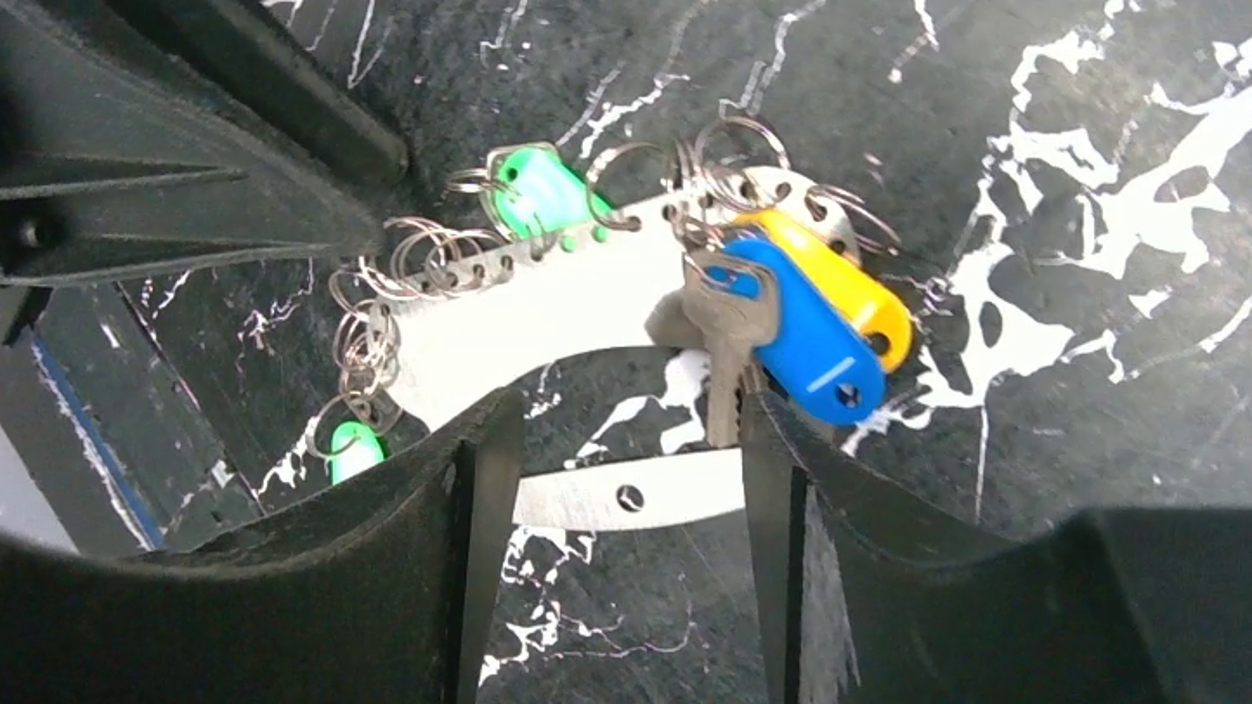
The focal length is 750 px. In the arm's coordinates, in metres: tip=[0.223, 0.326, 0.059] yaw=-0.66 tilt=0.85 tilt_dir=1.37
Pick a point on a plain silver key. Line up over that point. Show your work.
Plain silver key: at (734, 318)
Spot straight below the gripper: (701, 369)
Error right in the image ≈ 0.012 m
Error up in the image ≈ 0.014 m
Image right, in the arm's axes = (cos(yaw), sin(yaw)) = (cos(-0.66), sin(-0.66)) = (0.790, -0.613)
Image up, in the arm's axes = (-sin(yaw), cos(yaw)) = (0.613, 0.790)
Move = error right × image right + error up × image up = 0.012 × (0.790, -0.613) + 0.014 × (0.613, 0.790) = (0.018, 0.004) m
Target = tip + move = (0.223, 0.326) + (0.018, 0.004) = (0.241, 0.330) m
Length of the move = √(0.018² + 0.004²) = 0.018 m
Lined up to begin with (within 0.02 m)? 0.018 < 0.02, so yes
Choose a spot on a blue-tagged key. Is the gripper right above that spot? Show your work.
Blue-tagged key: at (821, 361)
Spot straight below the gripper: (701, 369)
Error right in the image ≈ 0.031 m
Error up in the image ≈ 0.005 m
Image right, in the arm's axes = (cos(yaw), sin(yaw)) = (cos(-0.66), sin(-0.66)) = (0.790, -0.613)
Image up, in the arm's axes = (-sin(yaw), cos(yaw)) = (0.613, 0.790)
Move = error right × image right + error up × image up = 0.031 × (0.790, -0.613) + 0.005 × (0.613, 0.790) = (0.028, -0.015) m
Target = tip + move = (0.223, 0.326) + (0.028, -0.015) = (0.251, 0.311) m
Length of the move = √(0.028² + (-0.015)²) = 0.032 m
Lined up (within 0.02 m)? 0.032 ≥ 0.02, so no
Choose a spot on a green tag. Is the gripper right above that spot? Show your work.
Green tag: at (545, 200)
Spot straight below the gripper: (701, 369)
Error right in the image ≈ -0.045 m
Error up in the image ≈ 0.041 m
Image right, in the arm's axes = (cos(yaw), sin(yaw)) = (cos(-0.66), sin(-0.66)) = (0.790, -0.613)
Image up, in the arm's axes = (-sin(yaw), cos(yaw)) = (0.613, 0.790)
Move = error right × image right + error up × image up = -0.045 × (0.790, -0.613) + 0.041 × (0.613, 0.790) = (-0.010, 0.060) m
Target = tip + move = (0.223, 0.326) + (-0.010, 0.060) = (0.213, 0.386) m
Length of the move = √((-0.010)² + 0.060²) = 0.061 m
Lined up (within 0.02 m)? 0.061 ≥ 0.02, so no
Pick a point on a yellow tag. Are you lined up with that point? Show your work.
Yellow tag: at (857, 295)
Spot straight below the gripper: (701, 369)
Error right in the image ≈ 0.038 m
Error up in the image ≈ 0.019 m
Image right, in the arm's axes = (cos(yaw), sin(yaw)) = (cos(-0.66), sin(-0.66)) = (0.790, -0.613)
Image up, in the arm's axes = (-sin(yaw), cos(yaw)) = (0.613, 0.790)
Move = error right × image right + error up × image up = 0.038 × (0.790, -0.613) + 0.019 × (0.613, 0.790) = (0.042, -0.008) m
Target = tip + move = (0.223, 0.326) + (0.042, -0.008) = (0.265, 0.318) m
Length of the move = √(0.042² + (-0.008)²) = 0.043 m
Lined up (within 0.02 m)? 0.043 ≥ 0.02, so no
